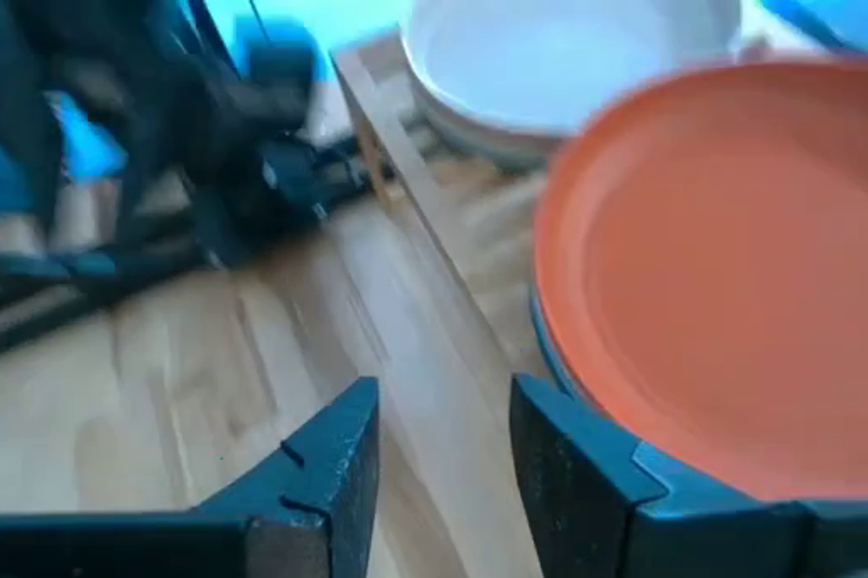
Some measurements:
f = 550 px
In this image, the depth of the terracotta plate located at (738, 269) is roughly 22.3 cm.
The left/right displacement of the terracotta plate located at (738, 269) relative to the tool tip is 13.0 cm right.
